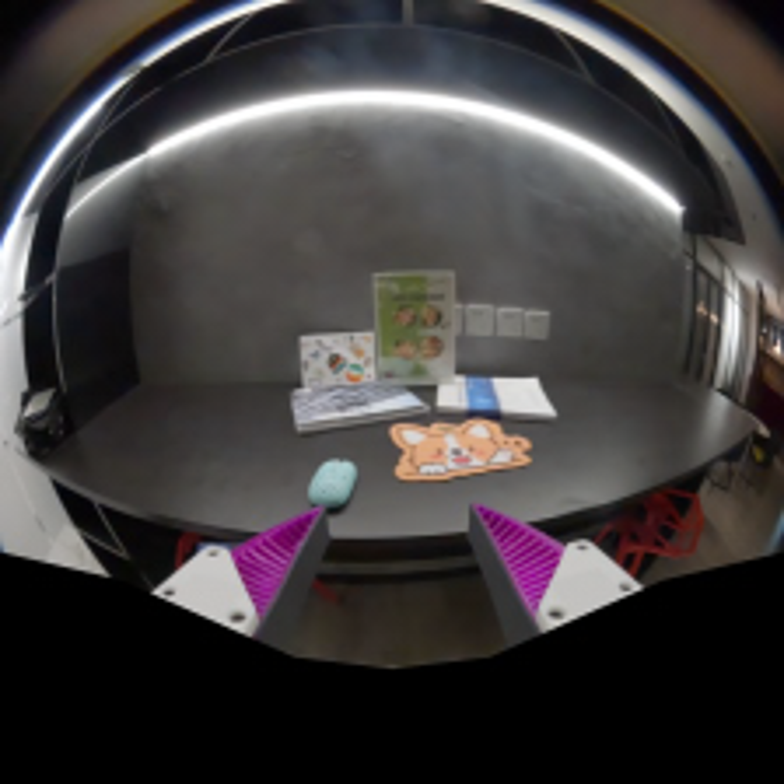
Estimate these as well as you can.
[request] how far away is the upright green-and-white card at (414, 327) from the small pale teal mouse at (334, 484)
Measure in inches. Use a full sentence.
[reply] The actual distance between the small pale teal mouse at (334, 484) and the upright green-and-white card at (414, 327) is close to 20.2 inches.
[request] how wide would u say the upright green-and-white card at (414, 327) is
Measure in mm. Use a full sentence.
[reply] The physical width of the upright green-and-white card at (414, 327) comes out to 208 millimeters.
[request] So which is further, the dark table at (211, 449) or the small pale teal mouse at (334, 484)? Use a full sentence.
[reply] In terms of distance to the camera, between the dark table at (211, 449) and the small pale teal mouse at (334, 484) the larger belongs to the dark table.
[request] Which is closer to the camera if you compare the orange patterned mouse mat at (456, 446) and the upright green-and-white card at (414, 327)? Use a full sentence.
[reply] Looking at the orange patterned mouse mat at (456, 446) and the upright green-and-white card at (414, 327), the camera sits closer to the orange patterned mouse mat.
